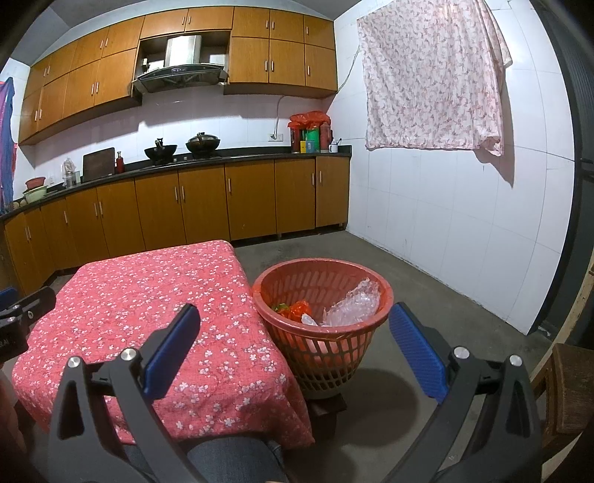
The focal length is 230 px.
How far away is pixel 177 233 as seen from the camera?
169.6cm

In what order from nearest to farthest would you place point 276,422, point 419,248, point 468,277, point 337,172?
point 276,422 < point 468,277 < point 419,248 < point 337,172

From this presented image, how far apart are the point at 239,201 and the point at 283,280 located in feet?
4.655

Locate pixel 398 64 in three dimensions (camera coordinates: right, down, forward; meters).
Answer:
(0.794, -1.397, 1.250)

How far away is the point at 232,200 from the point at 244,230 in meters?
0.276

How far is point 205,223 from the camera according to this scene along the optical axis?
176.7cm

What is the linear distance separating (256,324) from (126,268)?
45.7cm

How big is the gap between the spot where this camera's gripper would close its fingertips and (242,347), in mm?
210

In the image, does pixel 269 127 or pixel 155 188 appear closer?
pixel 155 188

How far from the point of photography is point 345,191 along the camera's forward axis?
2.159 m

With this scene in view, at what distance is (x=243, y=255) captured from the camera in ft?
5.914

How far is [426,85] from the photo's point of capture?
3.654ft

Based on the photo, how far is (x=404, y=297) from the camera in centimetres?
121.0

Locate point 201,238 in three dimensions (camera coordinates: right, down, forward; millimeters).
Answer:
(-796, -39, 1790)

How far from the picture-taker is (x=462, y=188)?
42.01 inches

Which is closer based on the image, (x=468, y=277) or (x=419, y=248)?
(x=468, y=277)

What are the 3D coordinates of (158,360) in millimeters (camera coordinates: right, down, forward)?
(-52, 44, 66)

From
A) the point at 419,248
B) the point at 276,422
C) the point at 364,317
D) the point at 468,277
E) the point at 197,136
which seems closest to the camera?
the point at 276,422

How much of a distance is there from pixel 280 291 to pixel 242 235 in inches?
58.14

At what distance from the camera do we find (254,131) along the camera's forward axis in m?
2.160

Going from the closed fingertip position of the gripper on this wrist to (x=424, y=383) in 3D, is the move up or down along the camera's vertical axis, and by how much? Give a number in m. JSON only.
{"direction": "down", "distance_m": 0.021}

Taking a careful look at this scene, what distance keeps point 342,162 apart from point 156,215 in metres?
1.711

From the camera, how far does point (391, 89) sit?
140.2 centimetres

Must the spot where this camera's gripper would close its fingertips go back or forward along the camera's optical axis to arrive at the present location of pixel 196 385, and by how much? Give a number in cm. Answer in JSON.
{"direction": "forward", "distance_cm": 9.1}

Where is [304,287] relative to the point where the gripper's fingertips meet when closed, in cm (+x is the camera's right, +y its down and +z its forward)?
(2.0, 7.6, 44.7)

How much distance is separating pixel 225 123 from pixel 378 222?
176.1 centimetres

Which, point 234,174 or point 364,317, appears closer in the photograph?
point 364,317
